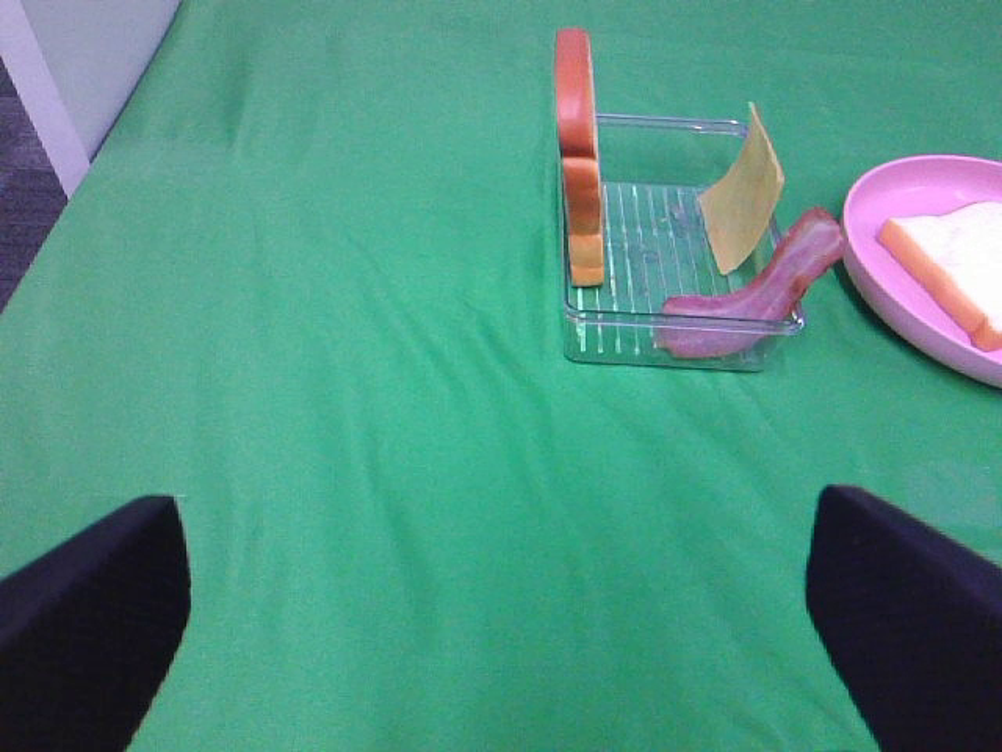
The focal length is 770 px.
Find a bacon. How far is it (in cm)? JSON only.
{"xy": [811, 246], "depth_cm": 43.0}
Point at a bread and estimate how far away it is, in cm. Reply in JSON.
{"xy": [951, 251], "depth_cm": 50.1}
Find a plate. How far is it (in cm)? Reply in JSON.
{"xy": [927, 184], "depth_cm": 56.6}
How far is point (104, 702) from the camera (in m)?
0.10
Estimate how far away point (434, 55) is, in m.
0.68
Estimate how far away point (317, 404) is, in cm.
43.5
